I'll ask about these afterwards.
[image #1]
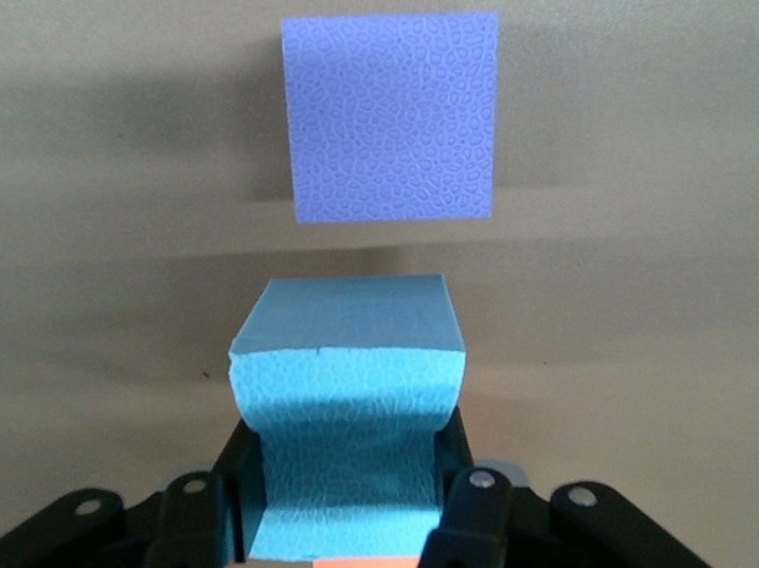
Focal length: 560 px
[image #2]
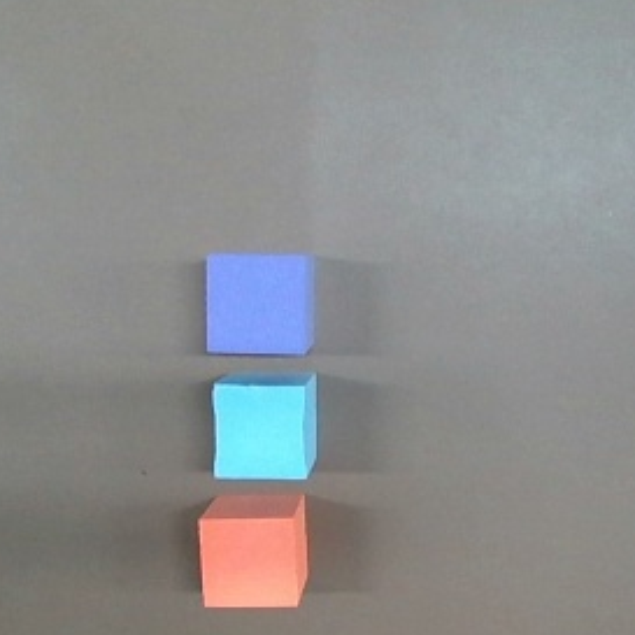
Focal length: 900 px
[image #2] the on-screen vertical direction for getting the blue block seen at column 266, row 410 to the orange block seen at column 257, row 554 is down
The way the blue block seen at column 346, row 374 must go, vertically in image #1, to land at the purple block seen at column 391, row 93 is up.
